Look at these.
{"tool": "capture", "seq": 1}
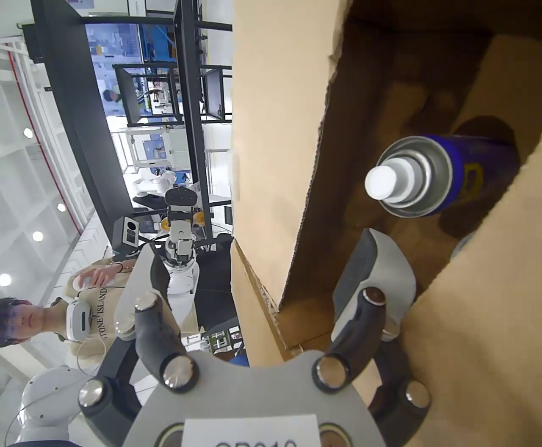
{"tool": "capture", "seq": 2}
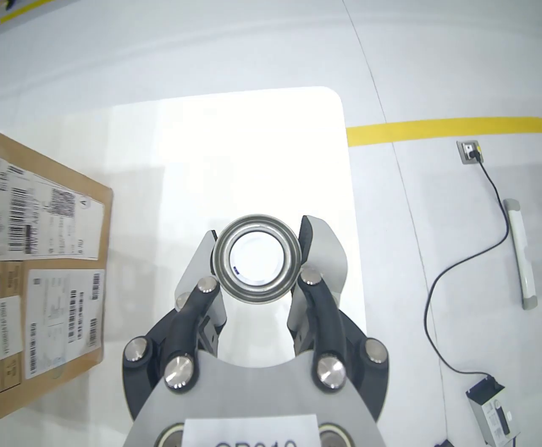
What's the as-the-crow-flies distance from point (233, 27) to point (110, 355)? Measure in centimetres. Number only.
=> 149.1
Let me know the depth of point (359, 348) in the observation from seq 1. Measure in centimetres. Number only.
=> 6.4
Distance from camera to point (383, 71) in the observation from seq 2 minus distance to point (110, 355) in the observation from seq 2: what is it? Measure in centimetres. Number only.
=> 70.2
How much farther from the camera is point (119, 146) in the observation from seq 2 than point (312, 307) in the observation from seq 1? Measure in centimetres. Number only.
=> 9.8
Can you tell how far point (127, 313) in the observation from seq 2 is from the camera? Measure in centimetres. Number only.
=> 26.0
